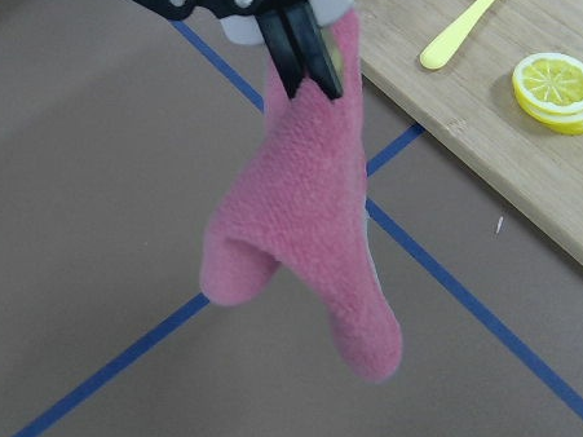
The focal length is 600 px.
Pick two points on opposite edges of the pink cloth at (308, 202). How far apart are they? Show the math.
True size: about 5.1 cm
Edges: (212, 216), (365, 195)
Size in the image = sqrt((365 - 212)^2 + (216 - 195)^2) = 154 px
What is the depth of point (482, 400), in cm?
37.6
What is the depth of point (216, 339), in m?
0.411
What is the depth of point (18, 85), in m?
0.548
